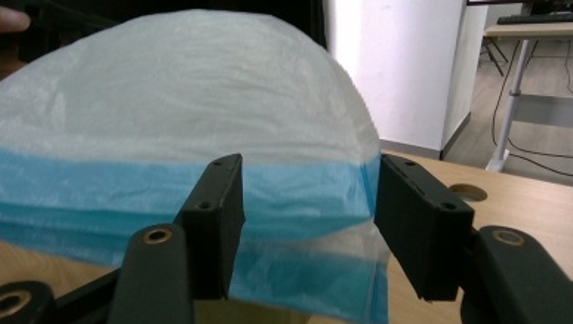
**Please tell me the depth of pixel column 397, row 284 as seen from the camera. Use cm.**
Its depth is about 32.1 cm.

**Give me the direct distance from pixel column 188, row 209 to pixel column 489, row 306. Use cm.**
6.3 cm or so.

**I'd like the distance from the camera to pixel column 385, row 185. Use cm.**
Approximately 9.6 cm.

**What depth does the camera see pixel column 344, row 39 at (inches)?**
I'd say 73.3 in.

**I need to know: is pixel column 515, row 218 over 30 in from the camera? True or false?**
false

